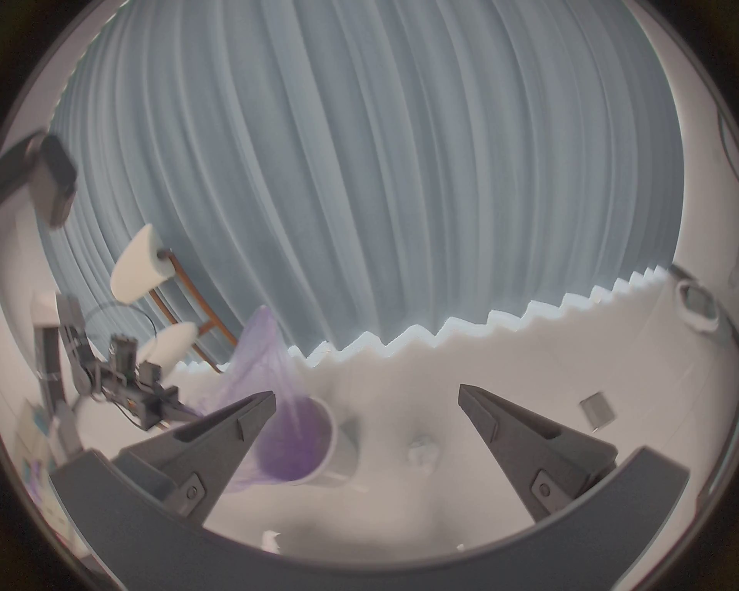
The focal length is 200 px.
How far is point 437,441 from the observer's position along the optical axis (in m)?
0.475

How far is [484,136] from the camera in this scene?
15.07 inches

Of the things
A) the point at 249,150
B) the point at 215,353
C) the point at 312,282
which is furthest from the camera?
the point at 215,353

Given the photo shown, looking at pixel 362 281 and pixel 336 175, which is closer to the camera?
pixel 336 175

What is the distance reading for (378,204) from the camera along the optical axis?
57.0 cm

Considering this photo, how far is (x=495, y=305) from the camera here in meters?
0.725

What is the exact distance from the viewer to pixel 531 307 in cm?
73.9

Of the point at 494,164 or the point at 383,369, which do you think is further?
the point at 383,369

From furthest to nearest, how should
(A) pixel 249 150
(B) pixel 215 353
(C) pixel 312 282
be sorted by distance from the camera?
(B) pixel 215 353, (C) pixel 312 282, (A) pixel 249 150

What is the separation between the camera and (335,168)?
0.461 metres

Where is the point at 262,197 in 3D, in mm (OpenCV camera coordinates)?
(-314, -293, 507)

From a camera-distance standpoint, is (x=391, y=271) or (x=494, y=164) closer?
(x=494, y=164)

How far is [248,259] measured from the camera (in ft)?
1.971

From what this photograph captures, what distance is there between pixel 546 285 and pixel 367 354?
2.687ft

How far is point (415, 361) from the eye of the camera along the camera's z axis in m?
0.732

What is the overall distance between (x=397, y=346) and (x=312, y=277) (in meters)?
0.446

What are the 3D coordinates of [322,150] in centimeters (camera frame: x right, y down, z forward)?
(-12.0, -38.5, 44.3)

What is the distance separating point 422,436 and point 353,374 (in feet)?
1.150

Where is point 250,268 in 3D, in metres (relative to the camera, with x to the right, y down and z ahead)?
(-0.402, -0.097, 0.614)

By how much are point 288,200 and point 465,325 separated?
0.817m

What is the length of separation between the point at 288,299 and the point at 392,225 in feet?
1.560

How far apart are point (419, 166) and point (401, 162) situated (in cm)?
6.1

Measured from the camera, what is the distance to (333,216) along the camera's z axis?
578 mm
